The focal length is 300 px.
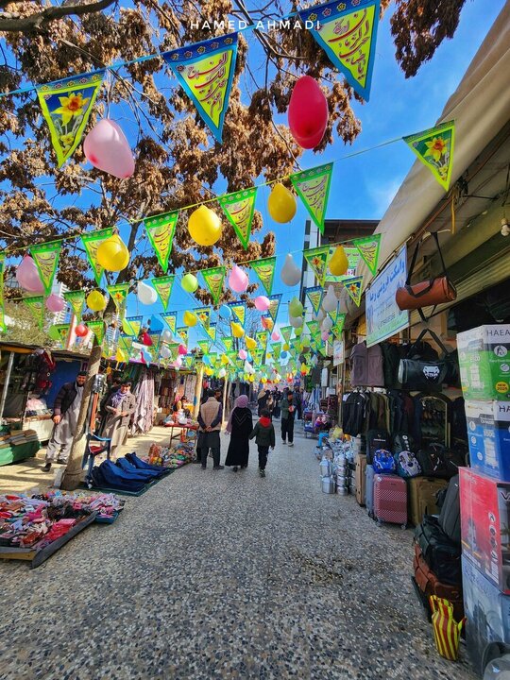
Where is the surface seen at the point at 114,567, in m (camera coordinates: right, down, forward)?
(-1.40, 2.27, 3.00)

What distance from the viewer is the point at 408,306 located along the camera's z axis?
343cm

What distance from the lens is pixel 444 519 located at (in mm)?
2564

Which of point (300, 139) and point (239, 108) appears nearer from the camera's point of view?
point (300, 139)

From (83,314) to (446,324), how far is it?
10.9 m

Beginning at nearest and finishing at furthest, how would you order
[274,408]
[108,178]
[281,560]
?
[281,560]
[108,178]
[274,408]

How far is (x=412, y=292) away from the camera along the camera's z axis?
11.1 ft

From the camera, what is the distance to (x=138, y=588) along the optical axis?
2676 mm

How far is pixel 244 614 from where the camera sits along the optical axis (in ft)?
7.92

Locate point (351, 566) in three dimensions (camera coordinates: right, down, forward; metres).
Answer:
(1.04, 2.43, 3.22)

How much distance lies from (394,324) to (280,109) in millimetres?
3105

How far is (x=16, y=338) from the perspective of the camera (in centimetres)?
1828

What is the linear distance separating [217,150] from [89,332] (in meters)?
8.26

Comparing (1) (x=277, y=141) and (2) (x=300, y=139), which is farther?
(1) (x=277, y=141)

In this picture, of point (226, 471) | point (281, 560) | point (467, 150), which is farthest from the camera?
point (226, 471)

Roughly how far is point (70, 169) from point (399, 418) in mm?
7160

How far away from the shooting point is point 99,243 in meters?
4.56

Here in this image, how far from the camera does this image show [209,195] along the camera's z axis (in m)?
6.04

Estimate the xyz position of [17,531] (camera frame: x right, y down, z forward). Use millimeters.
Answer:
(-2648, 2132, 3346)

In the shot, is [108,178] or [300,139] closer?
[300,139]

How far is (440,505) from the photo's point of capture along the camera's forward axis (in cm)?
305

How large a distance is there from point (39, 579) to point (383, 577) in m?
3.33

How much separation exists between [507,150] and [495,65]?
2.73 ft
